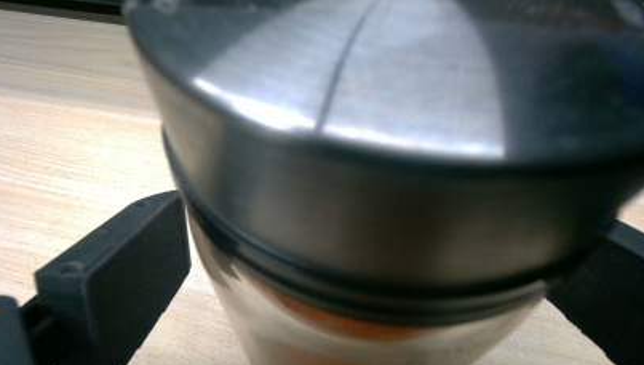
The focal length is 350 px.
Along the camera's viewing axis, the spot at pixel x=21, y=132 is 265 mm out.
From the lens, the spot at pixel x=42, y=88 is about 299 mm away.
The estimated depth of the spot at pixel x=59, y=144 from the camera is 260 mm.
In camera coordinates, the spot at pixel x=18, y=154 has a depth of 251 mm.
